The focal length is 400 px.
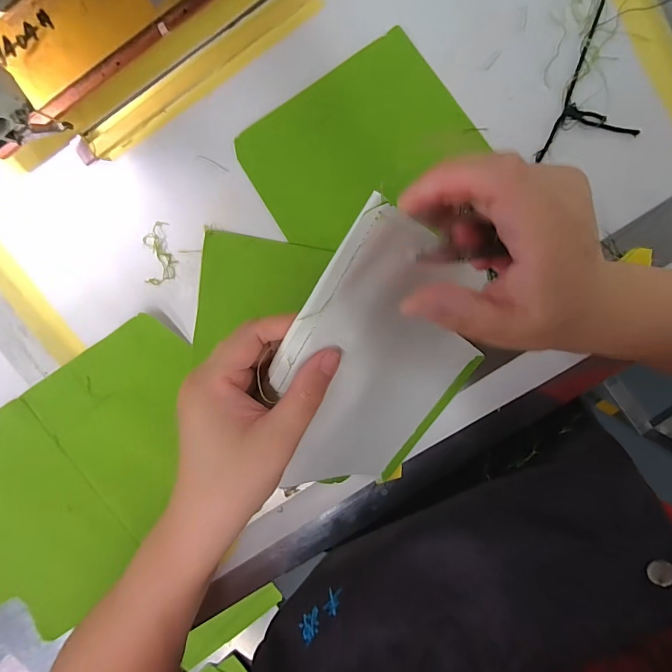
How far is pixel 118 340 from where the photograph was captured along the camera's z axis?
0.303m

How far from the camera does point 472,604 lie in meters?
0.218

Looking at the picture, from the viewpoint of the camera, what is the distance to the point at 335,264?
0.196 m

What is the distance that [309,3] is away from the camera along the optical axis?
0.262m

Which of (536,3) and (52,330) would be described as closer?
(536,3)

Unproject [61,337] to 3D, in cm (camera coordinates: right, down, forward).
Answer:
(-20.0, 0.1, 31.0)

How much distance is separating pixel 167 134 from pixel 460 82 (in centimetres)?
20.1

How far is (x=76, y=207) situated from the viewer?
296mm

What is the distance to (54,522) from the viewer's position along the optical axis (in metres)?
0.331

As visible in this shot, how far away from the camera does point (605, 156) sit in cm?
25.9

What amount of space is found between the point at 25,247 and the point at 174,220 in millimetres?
109

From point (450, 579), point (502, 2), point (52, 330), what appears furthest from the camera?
point (52, 330)

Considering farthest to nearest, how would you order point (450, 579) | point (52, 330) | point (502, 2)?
1. point (52, 330)
2. point (502, 2)
3. point (450, 579)

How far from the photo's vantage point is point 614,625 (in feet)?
0.605

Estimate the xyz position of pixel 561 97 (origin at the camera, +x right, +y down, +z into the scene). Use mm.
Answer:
(149, -157, 254)

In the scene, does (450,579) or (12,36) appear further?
(12,36)

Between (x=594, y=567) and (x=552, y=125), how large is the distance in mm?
267

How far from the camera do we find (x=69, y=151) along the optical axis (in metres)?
0.288

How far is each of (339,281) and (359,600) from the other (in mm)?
194

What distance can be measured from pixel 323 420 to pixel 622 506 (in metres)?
0.168

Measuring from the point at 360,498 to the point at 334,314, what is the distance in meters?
0.178

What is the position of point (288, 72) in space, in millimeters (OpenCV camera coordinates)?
(-31, -176, 271)

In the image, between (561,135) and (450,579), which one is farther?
(561,135)
